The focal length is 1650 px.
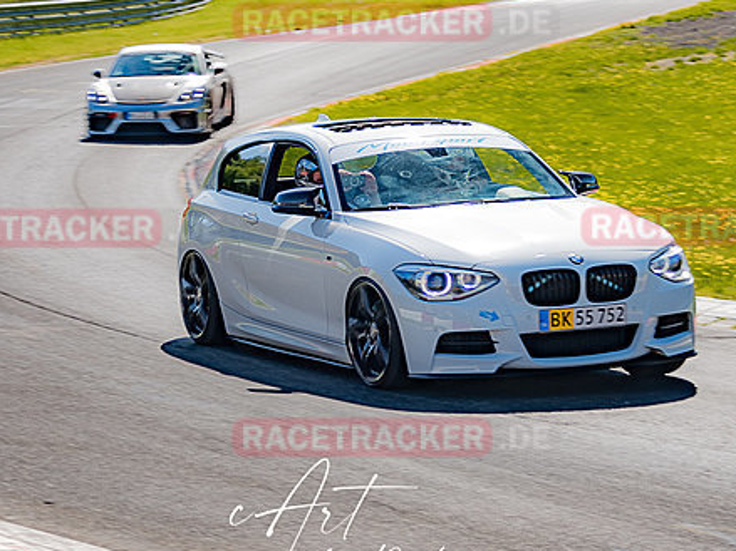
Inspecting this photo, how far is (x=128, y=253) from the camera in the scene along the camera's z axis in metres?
17.3

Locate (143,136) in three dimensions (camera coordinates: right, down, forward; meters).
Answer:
(-3.90, -2.42, 28.68)

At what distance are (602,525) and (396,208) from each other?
385 cm

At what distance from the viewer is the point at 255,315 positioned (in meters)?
11.8

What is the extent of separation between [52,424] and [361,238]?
2.28m

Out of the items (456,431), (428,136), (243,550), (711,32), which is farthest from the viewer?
(711,32)

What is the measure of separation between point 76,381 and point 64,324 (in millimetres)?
2254

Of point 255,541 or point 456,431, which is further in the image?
point 456,431

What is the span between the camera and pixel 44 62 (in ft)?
137

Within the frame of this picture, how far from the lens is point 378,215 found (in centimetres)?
1085

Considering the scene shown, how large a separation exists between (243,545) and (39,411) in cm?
308

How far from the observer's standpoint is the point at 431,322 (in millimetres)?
9972

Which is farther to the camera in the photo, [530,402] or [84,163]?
[84,163]

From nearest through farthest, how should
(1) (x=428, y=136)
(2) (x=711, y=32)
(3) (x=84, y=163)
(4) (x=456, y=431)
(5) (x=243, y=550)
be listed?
(5) (x=243, y=550) → (4) (x=456, y=431) → (1) (x=428, y=136) → (3) (x=84, y=163) → (2) (x=711, y=32)

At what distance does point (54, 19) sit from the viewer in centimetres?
4802

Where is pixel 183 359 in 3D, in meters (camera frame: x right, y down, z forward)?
(-1.33, 0.60, 11.90)

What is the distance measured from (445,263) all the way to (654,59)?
23147 mm

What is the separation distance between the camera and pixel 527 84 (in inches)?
1204

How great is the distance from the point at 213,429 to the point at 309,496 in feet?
5.20

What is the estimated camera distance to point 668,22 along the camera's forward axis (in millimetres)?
38037

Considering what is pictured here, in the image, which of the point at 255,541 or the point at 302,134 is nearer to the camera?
the point at 255,541

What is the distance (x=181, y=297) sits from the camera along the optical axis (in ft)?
41.6

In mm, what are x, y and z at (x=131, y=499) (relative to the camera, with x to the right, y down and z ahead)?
(-1177, 1119, 8240)
